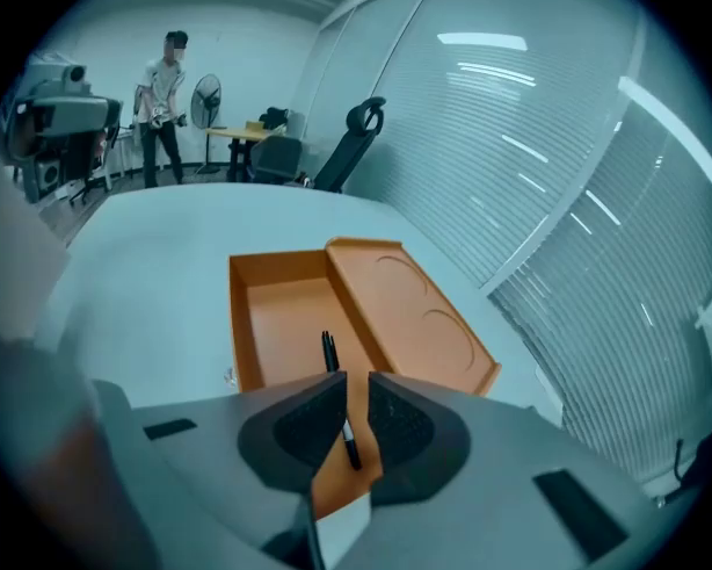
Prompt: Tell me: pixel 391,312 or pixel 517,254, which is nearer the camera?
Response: Pixel 391,312

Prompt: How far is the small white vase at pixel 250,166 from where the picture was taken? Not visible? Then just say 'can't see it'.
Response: can't see it

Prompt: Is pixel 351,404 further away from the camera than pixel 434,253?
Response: No

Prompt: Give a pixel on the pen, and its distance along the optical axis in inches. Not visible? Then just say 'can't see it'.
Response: 331,351, 7 in

